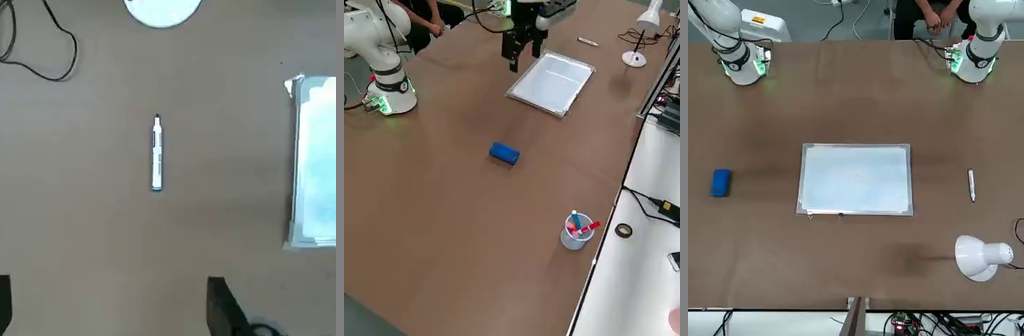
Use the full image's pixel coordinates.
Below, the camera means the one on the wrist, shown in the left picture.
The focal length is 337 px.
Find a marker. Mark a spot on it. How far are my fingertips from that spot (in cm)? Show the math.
Where the fingertips would meet: pixel (111, 281), depth ≈ 15.6 cm
Marker: pixel (156, 153), depth ≈ 59.3 cm
Ahead = object depth − fingertip depth = 59.3 − 15.6 = 43.7 cm
Right of the fingertips ≈ 5.7 cm
Down from the fingertips ≈ -8.4 cm
Total distance = √(ahead² + right² + down²) = √(43.7² + 5.7² + (-8.4)²) = 44.9 cm
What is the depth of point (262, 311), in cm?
62.3
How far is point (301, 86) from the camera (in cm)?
55.7
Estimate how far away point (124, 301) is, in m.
0.634
